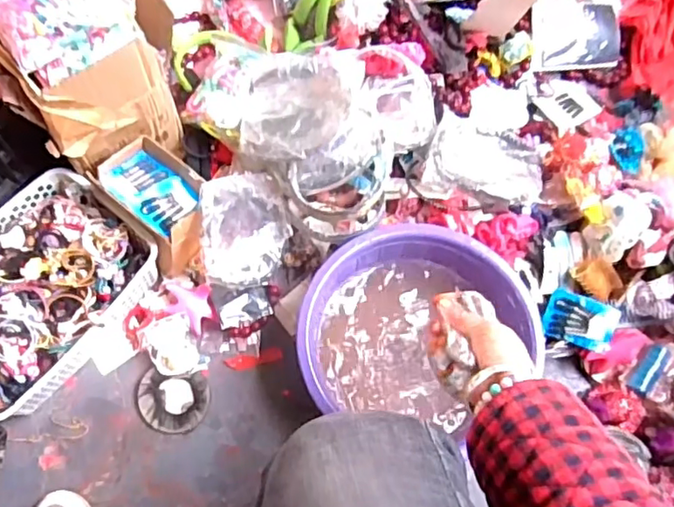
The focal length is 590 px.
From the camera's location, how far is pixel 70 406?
737mm

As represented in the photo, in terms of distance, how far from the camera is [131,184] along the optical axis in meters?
0.74

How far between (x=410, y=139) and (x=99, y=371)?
52.9 centimetres

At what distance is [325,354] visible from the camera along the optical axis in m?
0.75

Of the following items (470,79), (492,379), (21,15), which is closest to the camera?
(492,379)

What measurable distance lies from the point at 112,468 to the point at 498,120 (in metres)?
0.73

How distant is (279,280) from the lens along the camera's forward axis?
827 millimetres

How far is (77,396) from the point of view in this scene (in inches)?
29.22

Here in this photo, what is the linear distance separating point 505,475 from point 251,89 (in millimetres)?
601

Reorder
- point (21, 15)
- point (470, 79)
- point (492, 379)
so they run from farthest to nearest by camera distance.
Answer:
point (470, 79)
point (21, 15)
point (492, 379)

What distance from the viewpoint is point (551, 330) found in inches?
32.29

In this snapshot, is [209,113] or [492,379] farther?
[209,113]

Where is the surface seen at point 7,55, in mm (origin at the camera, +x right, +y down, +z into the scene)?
(-334, -197, 597)

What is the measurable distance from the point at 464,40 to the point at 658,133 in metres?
0.32

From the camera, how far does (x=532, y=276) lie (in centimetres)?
81.8

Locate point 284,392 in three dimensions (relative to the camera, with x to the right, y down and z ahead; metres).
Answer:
(-0.073, 0.191, 0.786)

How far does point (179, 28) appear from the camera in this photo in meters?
0.95

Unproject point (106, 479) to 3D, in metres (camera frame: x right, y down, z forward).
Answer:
(-0.296, 0.290, 0.711)

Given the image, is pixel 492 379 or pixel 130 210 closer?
pixel 492 379

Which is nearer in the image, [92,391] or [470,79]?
[92,391]

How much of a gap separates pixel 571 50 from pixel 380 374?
63.5 centimetres

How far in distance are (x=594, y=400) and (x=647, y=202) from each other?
10.68 inches

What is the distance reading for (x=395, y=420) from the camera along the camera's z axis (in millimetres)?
368
